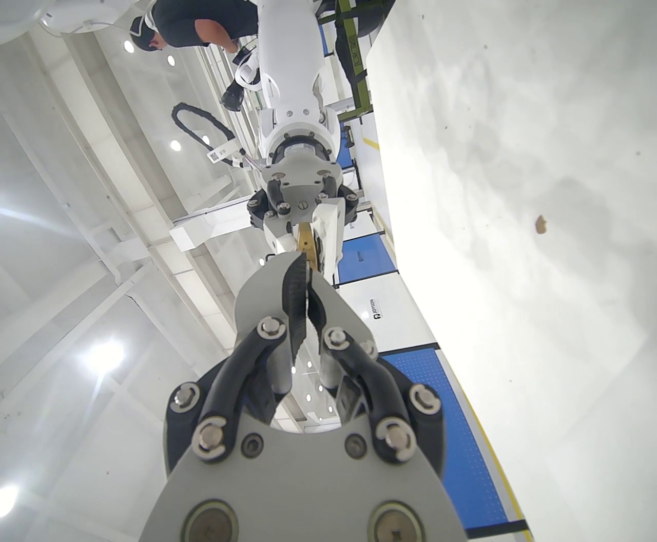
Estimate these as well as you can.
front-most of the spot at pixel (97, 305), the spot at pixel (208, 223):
The spot at pixel (97, 305)
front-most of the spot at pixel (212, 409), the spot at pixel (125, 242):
The spot at pixel (212, 409)
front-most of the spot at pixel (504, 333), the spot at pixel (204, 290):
The spot at pixel (504, 333)
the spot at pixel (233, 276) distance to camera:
517cm
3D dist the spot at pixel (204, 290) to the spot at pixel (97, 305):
152cm
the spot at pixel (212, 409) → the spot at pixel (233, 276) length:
536cm
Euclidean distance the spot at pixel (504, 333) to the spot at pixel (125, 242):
417cm
